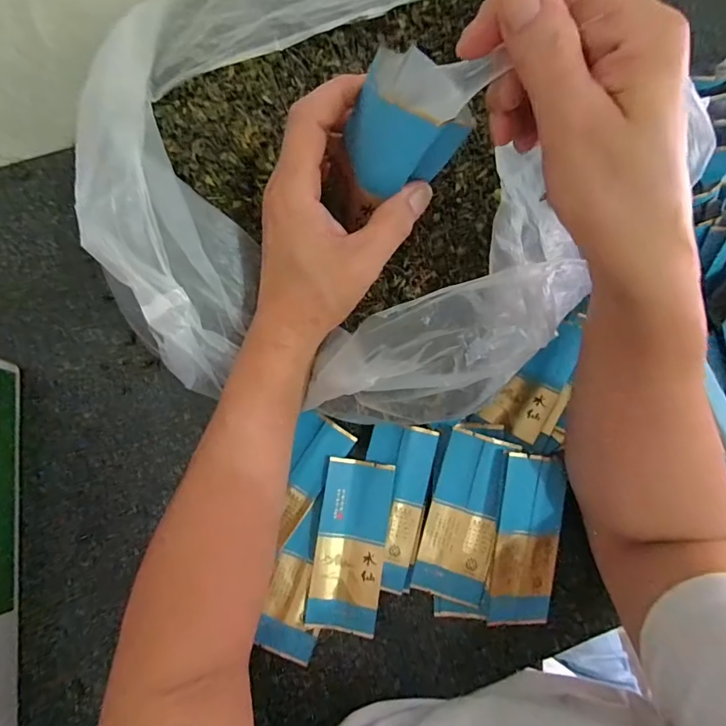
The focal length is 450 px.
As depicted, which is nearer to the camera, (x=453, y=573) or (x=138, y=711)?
(x=138, y=711)

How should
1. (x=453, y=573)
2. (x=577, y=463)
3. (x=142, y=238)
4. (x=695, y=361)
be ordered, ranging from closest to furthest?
(x=695, y=361) → (x=142, y=238) → (x=577, y=463) → (x=453, y=573)

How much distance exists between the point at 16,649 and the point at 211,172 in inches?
15.15

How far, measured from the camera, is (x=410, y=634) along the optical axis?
34.7 cm

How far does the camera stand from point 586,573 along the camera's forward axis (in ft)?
1.144

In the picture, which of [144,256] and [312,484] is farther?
[312,484]

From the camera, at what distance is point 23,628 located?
350 millimetres

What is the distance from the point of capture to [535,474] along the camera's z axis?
33.5 cm

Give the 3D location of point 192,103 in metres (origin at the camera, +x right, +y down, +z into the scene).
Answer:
(-0.109, -0.166, 0.285)

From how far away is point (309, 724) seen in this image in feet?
1.086

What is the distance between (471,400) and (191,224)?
0.668 feet

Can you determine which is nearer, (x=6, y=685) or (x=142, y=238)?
(x=142, y=238)

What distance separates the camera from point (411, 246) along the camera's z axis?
1.065 feet

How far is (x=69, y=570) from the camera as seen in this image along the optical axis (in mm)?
360

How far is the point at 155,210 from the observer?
0.889 feet

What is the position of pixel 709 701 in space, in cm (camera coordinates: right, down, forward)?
(16.8, 16.4, 21.6)

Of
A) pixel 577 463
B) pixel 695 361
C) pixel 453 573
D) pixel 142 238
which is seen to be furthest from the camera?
pixel 453 573

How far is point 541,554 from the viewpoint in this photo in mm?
344

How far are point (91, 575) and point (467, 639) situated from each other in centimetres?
30.3

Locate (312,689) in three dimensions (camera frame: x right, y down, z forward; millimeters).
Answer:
(-38, 247, 337)

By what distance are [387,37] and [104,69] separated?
208 mm

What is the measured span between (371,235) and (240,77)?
15.9 cm

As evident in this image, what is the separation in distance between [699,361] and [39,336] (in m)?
0.506
